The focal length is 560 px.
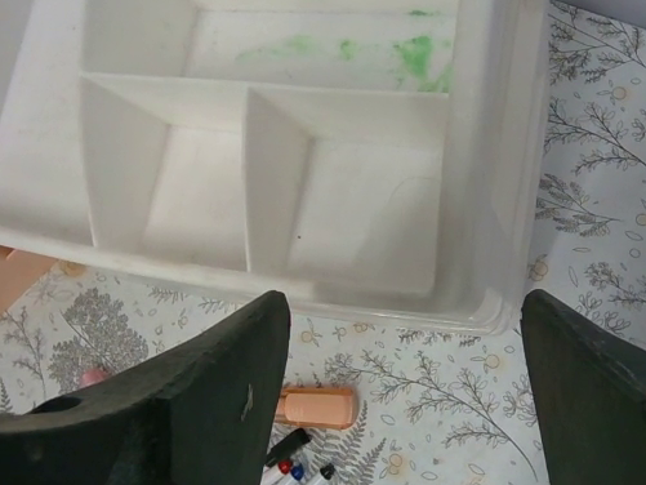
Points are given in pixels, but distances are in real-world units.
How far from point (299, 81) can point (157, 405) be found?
15.2 cm

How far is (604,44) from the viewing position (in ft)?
1.192

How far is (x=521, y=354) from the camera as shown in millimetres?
353

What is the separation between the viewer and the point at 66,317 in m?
0.502

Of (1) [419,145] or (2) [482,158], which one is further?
(1) [419,145]

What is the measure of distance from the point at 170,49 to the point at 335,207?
0.091 metres

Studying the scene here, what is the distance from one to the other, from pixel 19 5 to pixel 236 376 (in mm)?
230

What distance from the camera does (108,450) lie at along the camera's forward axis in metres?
0.066

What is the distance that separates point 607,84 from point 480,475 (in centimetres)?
27.7

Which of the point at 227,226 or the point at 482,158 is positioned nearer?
the point at 482,158

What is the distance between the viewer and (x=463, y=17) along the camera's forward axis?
0.132m

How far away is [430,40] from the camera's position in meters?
0.192

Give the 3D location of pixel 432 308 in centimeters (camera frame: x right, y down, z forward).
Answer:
(3.0, 1.8, 15.0)

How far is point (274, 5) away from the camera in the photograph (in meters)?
0.214

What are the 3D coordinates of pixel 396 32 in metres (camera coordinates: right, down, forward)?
(0.027, -0.076, 0.198)

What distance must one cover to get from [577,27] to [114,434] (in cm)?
40.7

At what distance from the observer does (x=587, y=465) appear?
0.297 ft

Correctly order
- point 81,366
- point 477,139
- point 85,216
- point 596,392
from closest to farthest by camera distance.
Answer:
point 596,392
point 477,139
point 85,216
point 81,366

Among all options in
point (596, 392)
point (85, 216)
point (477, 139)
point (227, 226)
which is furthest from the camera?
point (85, 216)

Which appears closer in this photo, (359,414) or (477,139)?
(477,139)

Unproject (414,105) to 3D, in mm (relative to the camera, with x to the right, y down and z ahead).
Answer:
(26, -39, 155)

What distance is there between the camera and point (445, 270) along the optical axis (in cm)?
14.5

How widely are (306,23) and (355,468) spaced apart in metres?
0.295
